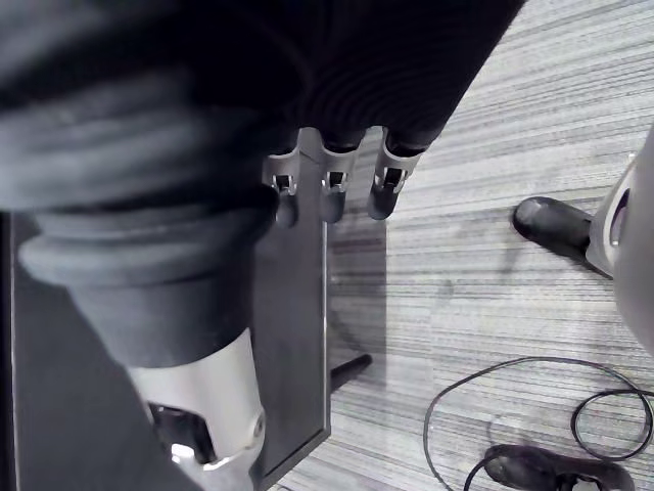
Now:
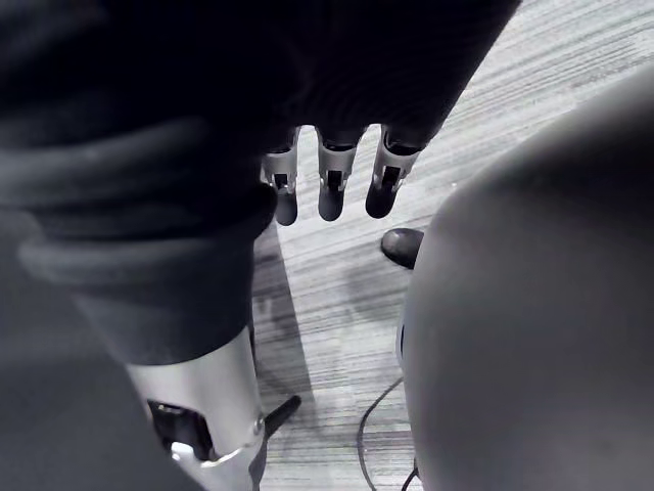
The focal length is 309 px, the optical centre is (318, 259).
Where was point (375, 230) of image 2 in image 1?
[509, 195]
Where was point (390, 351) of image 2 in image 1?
[490, 335]
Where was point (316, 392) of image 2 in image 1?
[390, 357]
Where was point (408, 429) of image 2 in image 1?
[487, 419]
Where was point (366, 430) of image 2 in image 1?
[437, 408]
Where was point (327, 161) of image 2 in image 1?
on the gripper
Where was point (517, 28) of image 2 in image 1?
out of view
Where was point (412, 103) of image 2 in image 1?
on the gripper
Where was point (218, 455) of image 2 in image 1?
on the gripper
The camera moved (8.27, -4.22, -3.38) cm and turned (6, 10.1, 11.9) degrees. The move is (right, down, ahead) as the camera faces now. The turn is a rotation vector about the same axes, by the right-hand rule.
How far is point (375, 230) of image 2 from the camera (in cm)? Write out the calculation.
In image 1: (509, 195)
Lens distortion: small
Without the rotation = (509, 195) rotated by (-6, -10.1, -11.9) degrees = (426, 203)
Shift in x = 426 - 375 = 51 px
Pixels from centre = 426 - 318 = 108 px
Depth = (focal length · move right - pixels from centre · move ahead) / shift = (309 · 8.27 - 108 · (-3.38)) / 51 = (2555.43 - (-365.04)) / 51 = 2920.47 / 51 = 57.3 cm
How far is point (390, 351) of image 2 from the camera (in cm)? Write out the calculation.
In image 1: (490, 335)
Lens distortion: small
Without the rotation = (490, 335) rotated by (-6, -10.1, -11.9) degrees = (442, 332)
Shift in x = 442 - 390 = 52 px
Pixels from centre = 442 - 318 = 124 px
Depth = (focal length · move right - pixels from centre · move ahead) / shift = (309 · 8.27 - 124 · (-3.38)) / 52 = (2555.43 - (-419.12)) / 52 = 2974.55 / 52 = 57.2 cm
